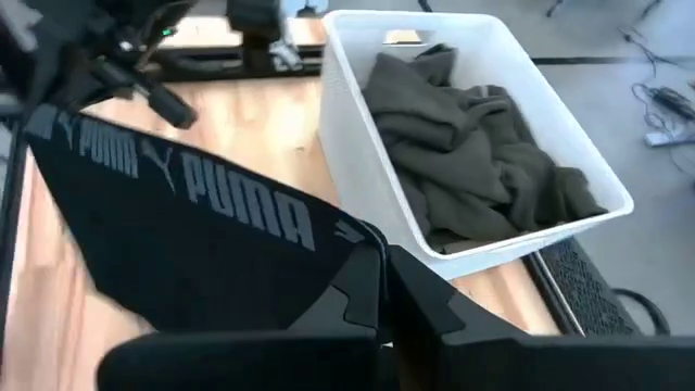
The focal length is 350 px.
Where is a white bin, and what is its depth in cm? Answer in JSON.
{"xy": [493, 63], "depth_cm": 59.3}
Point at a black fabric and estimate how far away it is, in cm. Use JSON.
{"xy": [489, 190], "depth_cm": 42.9}
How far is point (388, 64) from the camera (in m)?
0.502
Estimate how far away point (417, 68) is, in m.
0.526
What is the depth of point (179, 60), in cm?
61.5
